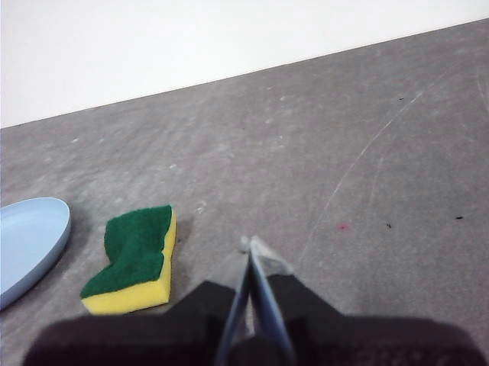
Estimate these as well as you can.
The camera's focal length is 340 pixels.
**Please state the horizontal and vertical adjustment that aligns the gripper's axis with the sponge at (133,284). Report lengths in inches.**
left: 3.5; down: 3.8

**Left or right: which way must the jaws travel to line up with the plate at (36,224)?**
left

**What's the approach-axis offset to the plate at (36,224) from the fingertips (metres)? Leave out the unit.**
0.267

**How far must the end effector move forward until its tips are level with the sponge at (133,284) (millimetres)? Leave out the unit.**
103

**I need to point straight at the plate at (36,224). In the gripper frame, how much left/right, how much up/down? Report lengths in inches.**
left: 10.5; down: 5.2

